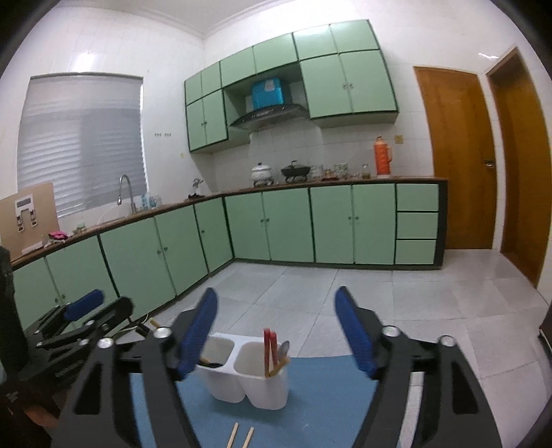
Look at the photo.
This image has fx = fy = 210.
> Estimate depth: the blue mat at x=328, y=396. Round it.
about 0.3 m
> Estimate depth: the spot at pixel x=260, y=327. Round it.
about 1.2 m
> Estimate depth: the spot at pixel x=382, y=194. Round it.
about 1.5 m
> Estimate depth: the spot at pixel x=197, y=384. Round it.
about 0.3 m
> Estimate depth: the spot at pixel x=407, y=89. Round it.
about 1.5 m
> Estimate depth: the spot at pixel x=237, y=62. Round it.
about 1.7 m
